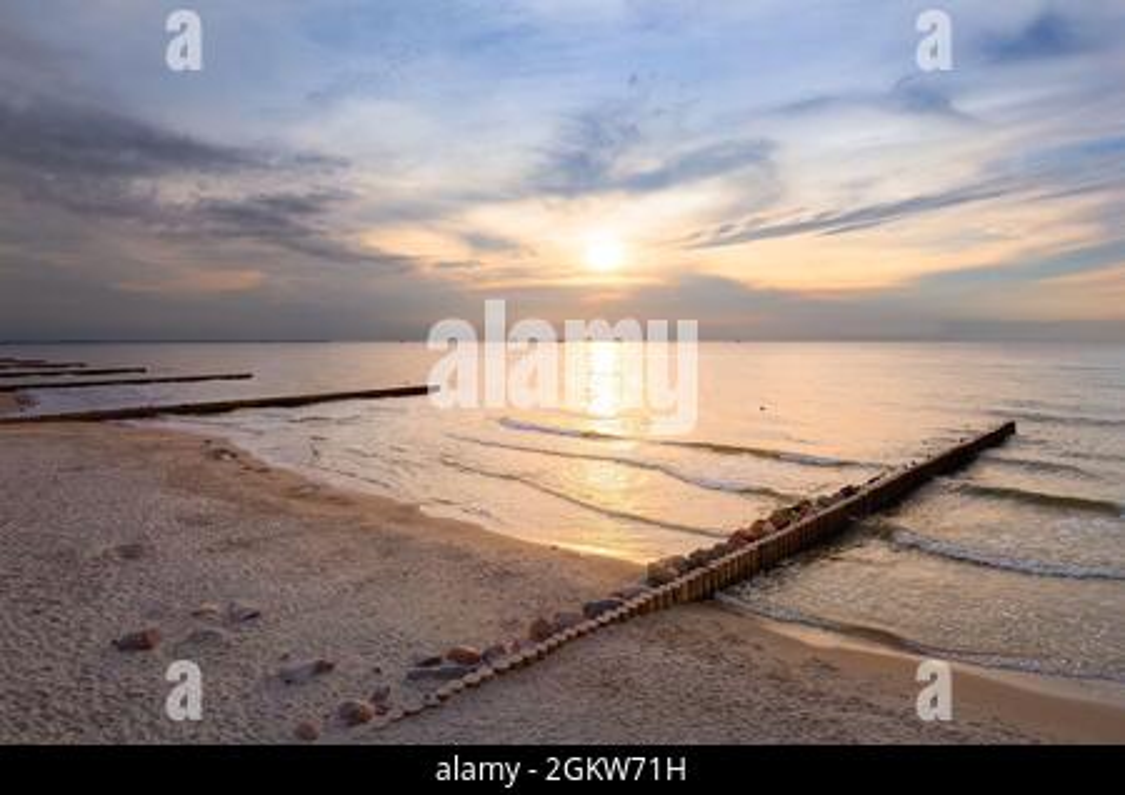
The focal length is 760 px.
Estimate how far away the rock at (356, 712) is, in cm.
696.5
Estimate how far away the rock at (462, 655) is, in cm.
835.2
